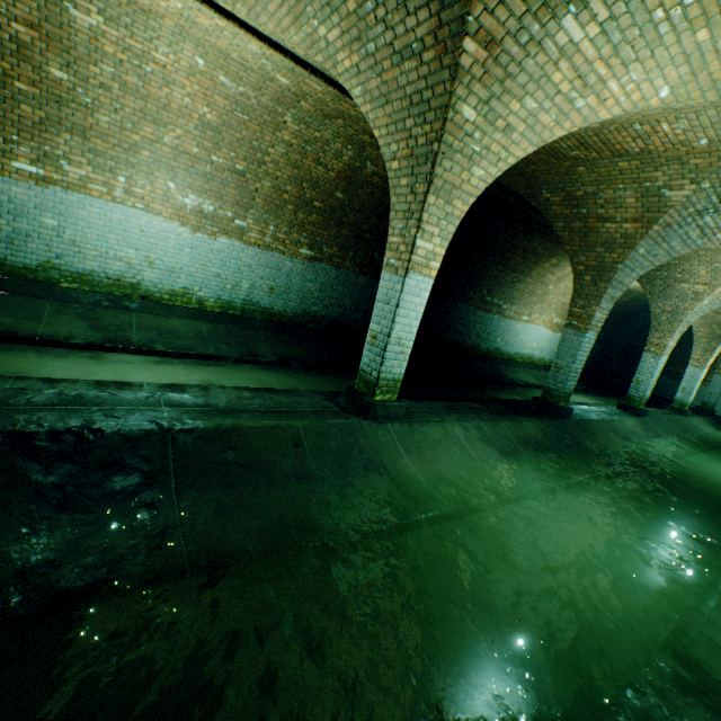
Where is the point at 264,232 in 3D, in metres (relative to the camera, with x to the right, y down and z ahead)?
(-2.15, -2.85, 8.03)

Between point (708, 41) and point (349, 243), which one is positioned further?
point (349, 243)

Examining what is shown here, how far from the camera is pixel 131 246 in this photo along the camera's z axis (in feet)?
22.4

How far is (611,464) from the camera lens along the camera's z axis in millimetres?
6492

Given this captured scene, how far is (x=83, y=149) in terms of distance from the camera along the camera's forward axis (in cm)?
599

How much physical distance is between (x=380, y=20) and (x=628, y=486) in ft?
24.0

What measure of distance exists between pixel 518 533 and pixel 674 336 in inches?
386

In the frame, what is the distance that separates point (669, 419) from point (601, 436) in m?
6.37

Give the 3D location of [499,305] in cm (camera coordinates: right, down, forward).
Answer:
(521, -204, 1349)

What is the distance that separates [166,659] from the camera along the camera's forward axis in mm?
1830

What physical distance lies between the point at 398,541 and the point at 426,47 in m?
4.44

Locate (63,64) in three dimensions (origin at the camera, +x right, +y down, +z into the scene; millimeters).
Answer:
(-4352, -4335, 5285)

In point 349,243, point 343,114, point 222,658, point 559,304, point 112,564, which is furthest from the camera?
point 559,304

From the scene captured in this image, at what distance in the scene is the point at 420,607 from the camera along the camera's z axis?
2.54m

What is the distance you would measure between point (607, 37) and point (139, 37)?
5951 millimetres

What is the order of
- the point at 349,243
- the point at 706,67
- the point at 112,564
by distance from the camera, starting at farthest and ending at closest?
1. the point at 349,243
2. the point at 706,67
3. the point at 112,564

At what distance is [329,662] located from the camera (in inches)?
79.4

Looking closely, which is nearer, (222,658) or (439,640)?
(222,658)

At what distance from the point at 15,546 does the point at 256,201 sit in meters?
7.18

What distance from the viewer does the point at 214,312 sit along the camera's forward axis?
7.91m

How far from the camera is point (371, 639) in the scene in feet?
7.28

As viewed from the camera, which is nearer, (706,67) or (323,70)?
(706,67)

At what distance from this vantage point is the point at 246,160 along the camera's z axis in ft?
23.3
